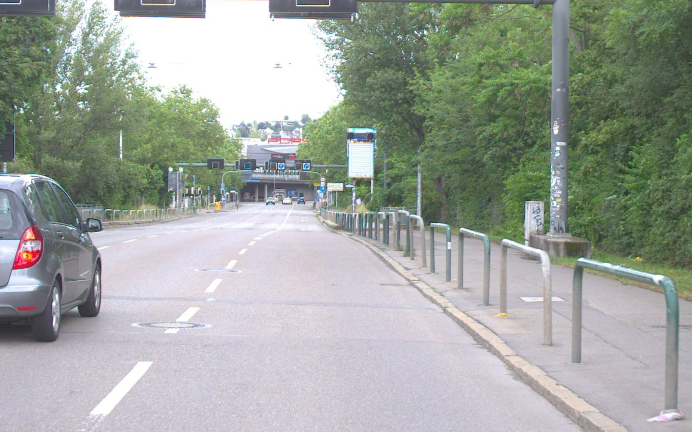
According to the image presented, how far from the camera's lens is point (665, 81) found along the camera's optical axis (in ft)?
82.9

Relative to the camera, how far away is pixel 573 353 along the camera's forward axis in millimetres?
13407

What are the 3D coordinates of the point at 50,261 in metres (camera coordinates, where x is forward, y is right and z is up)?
(12.91, -2.59, -0.40)

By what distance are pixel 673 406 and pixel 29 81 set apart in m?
53.0

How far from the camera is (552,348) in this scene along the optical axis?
45.0 ft

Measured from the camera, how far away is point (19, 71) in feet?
199

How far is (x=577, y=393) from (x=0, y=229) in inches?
207

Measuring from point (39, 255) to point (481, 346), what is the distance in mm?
4585

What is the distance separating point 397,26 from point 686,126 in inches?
1848

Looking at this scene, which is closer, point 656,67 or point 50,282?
point 50,282

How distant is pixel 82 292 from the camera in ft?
47.2

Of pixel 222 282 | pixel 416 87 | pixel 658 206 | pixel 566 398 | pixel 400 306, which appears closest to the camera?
pixel 566 398

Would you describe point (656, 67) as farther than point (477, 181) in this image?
No

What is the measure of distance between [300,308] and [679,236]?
33.2 feet

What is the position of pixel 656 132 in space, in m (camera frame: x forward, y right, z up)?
(26.86, 5.64, 1.51)

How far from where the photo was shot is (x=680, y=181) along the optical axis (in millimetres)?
25830

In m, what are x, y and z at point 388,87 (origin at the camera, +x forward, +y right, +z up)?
(75.55, 2.19, 6.53)

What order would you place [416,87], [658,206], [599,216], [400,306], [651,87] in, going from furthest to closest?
[416,87] > [599,216] > [658,206] > [651,87] > [400,306]

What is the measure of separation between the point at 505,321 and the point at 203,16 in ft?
52.7

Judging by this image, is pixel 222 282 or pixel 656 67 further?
pixel 656 67

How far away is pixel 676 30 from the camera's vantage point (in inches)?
928

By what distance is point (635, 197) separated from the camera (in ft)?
98.4

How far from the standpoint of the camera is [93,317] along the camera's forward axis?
15.4 meters
